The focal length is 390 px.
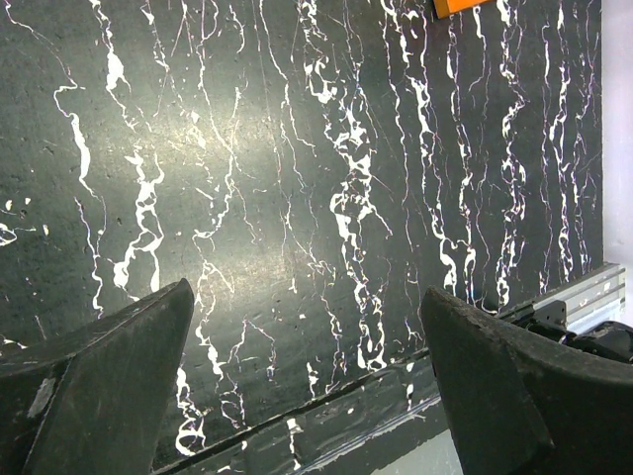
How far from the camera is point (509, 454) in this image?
82 mm

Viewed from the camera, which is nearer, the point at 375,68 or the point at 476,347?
the point at 476,347

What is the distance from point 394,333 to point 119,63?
0.392 metres

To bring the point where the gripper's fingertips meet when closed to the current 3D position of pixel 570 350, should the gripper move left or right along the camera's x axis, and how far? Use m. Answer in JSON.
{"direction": "right", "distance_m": 0.058}

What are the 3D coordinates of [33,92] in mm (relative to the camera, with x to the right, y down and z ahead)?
(-201, -108, 279)

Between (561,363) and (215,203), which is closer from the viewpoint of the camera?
(561,363)

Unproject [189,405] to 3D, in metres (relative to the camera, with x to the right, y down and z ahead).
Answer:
(-0.111, 0.153, 0.357)

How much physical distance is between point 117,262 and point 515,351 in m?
0.310

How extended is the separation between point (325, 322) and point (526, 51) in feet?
1.510

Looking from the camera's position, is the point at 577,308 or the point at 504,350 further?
the point at 577,308

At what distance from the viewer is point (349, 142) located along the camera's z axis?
0.409m

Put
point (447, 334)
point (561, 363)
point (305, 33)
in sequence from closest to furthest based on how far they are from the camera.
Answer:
point (561, 363), point (447, 334), point (305, 33)

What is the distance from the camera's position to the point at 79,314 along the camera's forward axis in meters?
0.307

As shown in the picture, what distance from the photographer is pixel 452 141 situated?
47.9 cm

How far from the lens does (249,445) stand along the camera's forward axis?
0.393m

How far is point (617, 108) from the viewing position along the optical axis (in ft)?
2.087

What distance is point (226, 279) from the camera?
36.2 centimetres

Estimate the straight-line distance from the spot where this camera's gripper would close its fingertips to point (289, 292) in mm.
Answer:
247

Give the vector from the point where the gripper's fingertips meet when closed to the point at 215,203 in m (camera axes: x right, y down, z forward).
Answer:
(-0.083, -0.052, 0.200)

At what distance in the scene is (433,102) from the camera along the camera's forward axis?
0.458 metres

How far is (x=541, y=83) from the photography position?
1.803ft

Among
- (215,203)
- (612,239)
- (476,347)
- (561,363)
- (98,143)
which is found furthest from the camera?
(612,239)

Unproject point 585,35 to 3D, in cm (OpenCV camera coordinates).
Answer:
(42.2, -31.4, 58.7)

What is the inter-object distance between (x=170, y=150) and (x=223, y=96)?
6.8 cm

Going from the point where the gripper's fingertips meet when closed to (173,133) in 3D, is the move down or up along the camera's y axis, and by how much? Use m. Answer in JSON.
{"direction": "up", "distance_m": 0.110}

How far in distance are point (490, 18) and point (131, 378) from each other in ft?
1.884

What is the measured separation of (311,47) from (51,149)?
247mm
